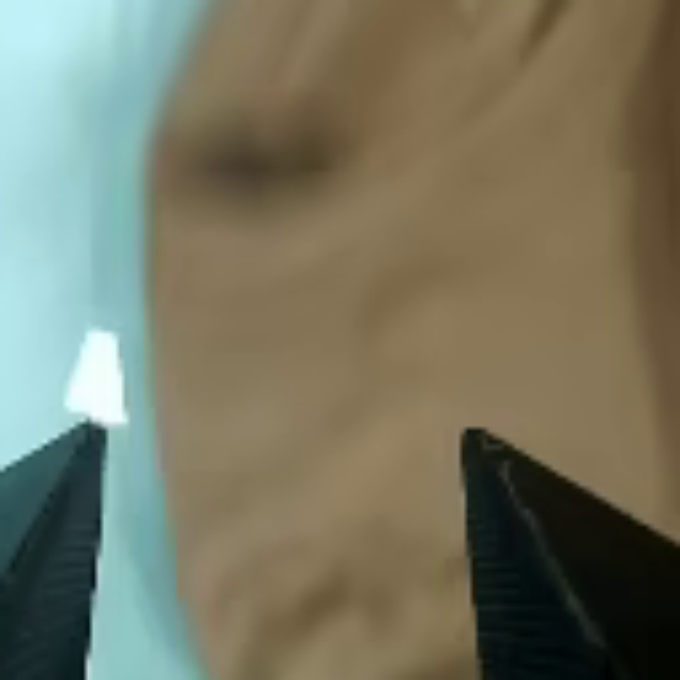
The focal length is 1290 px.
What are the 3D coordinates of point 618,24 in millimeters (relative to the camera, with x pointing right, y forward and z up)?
(64, 293, 72)

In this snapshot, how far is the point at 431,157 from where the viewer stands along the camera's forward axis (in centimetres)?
28.7

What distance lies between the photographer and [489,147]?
294mm

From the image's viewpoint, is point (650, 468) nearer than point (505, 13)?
No

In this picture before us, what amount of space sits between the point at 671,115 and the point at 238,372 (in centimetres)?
12.6

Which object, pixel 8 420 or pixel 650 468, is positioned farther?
pixel 650 468

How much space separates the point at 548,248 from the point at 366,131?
7.1cm

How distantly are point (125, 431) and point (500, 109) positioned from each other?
0.11 meters

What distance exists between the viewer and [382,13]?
259 mm

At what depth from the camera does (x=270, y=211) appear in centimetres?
27.2

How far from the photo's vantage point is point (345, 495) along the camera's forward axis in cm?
33.5

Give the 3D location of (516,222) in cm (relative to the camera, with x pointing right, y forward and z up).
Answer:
(4.3, 31.1, 2.9)

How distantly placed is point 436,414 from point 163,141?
0.392ft

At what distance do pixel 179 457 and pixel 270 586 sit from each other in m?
0.06

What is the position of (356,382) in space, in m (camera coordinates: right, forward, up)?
(0.004, 0.314, -0.010)

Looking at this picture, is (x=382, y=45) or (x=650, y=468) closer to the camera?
(x=382, y=45)

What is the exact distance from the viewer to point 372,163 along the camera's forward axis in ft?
0.91

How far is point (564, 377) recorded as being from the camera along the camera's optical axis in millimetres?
353

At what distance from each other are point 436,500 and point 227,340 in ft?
0.32

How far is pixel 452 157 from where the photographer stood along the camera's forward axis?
0.29 metres

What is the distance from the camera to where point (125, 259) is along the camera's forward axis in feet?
0.85
